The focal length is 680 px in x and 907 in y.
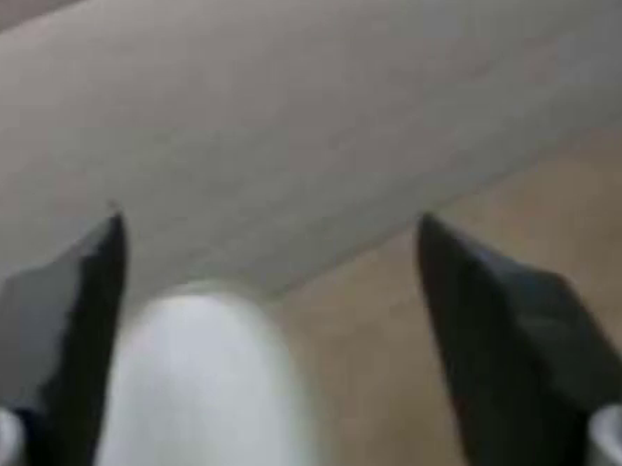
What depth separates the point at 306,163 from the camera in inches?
53.90

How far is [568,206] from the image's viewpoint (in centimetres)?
106.5

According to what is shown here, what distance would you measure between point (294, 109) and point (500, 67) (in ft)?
1.470

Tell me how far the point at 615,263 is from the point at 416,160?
42.2 centimetres

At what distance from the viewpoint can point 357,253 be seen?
3.556 ft

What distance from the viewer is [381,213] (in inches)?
45.84

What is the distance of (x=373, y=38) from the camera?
1.831 metres

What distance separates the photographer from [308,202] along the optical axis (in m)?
1.249

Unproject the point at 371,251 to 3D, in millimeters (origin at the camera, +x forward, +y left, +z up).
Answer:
(1083, -91, -23)

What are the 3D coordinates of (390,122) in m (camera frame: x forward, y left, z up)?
(1.433, -0.156, 0.170)

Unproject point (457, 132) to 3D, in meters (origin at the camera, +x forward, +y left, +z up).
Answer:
(1.338, -0.272, 0.143)

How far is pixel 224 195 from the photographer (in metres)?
1.329

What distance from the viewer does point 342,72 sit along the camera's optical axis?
1.689 metres

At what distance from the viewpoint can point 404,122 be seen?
1422 mm
